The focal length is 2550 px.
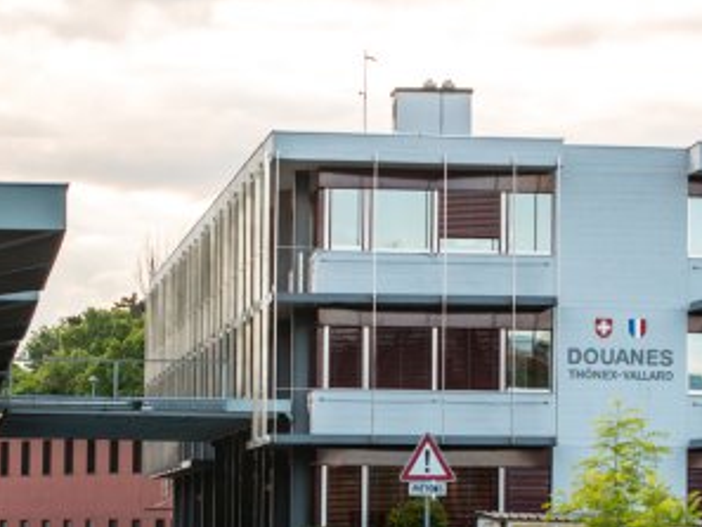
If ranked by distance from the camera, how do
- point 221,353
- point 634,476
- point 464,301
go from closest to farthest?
point 634,476 → point 464,301 → point 221,353

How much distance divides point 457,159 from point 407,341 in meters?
4.45

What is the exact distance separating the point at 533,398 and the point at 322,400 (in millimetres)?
4861

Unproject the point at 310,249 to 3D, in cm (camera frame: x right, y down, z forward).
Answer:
(-92, -32, 5832)

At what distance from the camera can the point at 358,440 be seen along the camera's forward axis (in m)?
57.4

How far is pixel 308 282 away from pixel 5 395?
8.41m

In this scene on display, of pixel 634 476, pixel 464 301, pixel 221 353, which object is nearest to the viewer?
pixel 634 476

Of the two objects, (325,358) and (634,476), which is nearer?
(634,476)

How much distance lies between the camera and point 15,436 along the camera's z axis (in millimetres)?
71087

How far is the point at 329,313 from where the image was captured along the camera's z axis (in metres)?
58.5

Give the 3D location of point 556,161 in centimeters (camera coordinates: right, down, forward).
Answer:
(465, -230, 5761)

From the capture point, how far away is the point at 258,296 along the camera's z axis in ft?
200

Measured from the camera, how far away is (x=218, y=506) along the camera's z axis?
7683 centimetres

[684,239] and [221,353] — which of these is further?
[221,353]

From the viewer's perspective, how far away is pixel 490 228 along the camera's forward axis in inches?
2299

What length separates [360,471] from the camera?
192 feet

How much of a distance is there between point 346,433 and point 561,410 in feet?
16.4

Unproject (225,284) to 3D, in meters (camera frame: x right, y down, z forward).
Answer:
(-3.43, 0.59, 70.13)

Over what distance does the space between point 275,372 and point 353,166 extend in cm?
507

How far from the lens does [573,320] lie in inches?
2292

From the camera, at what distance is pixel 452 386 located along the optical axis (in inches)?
2313

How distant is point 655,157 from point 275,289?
366 inches

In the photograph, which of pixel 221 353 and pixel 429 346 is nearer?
pixel 429 346
